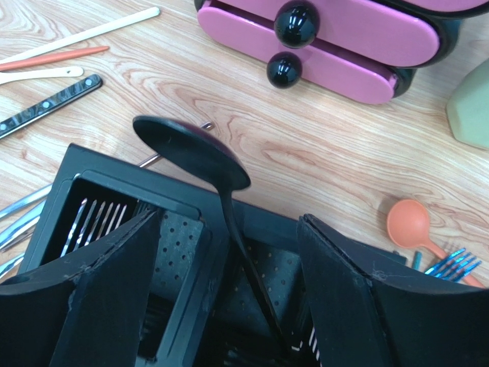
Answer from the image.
### What's the left-right separation from the fingertips to the orange spoon @ (407,219)?
Options: 15.4 cm left | 15.4 cm right
15.4 cm right

### Estimate the left/right move needed to align the gripper with the metal fork @ (455,266).
Options: 19.3 cm right | 19.3 cm left
19.3 cm right

### Given the gripper's current pointing direction, how far ahead of the fingertips is the orange spoon @ (407,219)?
Options: 3.3 cm | 7.2 cm
7.2 cm

### If we only count the gripper's forward direction, how far is the metal fork @ (455,266) from the fingertips?
Options: 2.0 cm | 1.0 cm | 0.5 cm | 3.9 cm
3.9 cm

